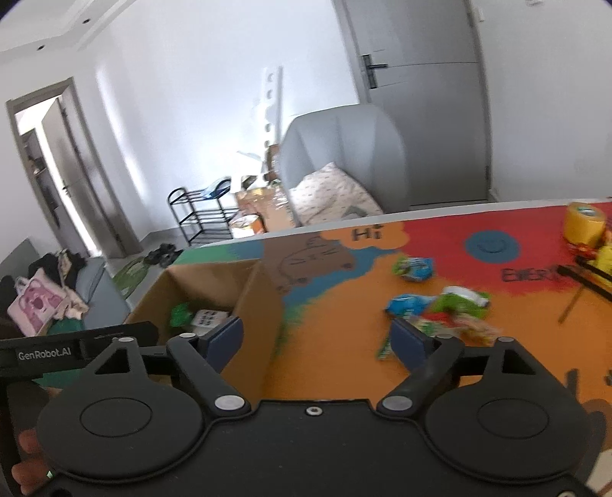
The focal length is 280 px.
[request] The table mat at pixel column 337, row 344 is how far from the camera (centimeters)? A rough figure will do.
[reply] Roughly 33 centimeters
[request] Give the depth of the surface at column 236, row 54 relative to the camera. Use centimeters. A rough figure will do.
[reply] Roughly 160 centimeters
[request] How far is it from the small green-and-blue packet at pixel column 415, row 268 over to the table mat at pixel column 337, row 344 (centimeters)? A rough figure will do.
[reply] Roughly 15 centimeters
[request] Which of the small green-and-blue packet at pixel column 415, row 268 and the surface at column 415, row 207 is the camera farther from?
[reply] The surface at column 415, row 207
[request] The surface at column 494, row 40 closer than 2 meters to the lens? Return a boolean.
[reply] True
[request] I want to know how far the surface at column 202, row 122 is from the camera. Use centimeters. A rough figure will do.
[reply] Roughly 195 centimeters
